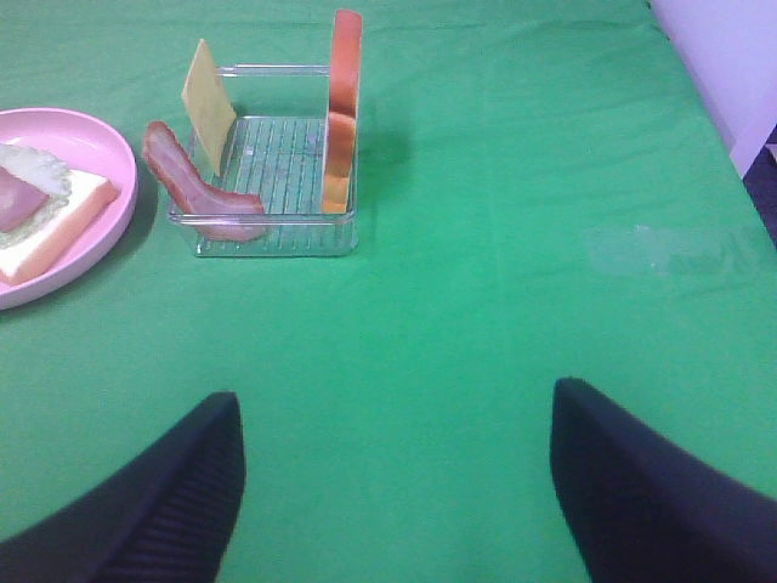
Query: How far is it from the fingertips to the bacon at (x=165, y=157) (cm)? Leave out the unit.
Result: 36.0
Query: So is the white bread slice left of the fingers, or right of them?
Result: left
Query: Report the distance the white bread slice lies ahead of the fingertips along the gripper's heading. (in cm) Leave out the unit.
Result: 31.2
